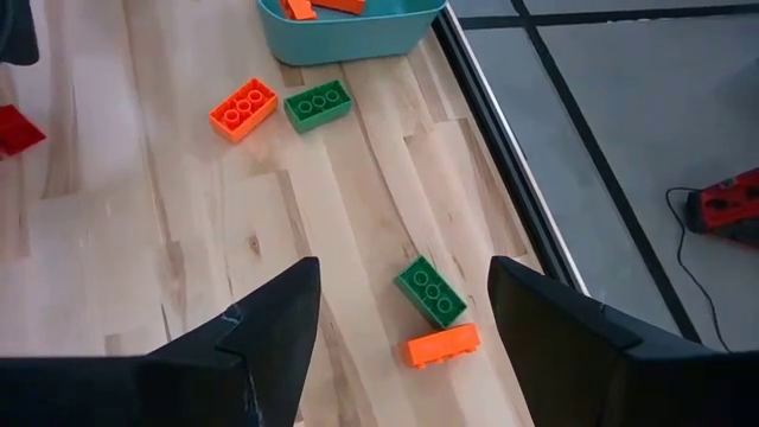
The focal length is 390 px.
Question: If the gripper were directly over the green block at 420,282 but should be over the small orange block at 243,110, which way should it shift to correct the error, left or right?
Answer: left

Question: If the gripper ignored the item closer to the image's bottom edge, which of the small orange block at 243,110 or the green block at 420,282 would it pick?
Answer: the small orange block

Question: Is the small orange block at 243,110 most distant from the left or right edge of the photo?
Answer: right

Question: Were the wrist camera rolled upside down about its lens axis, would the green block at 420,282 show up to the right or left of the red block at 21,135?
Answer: left

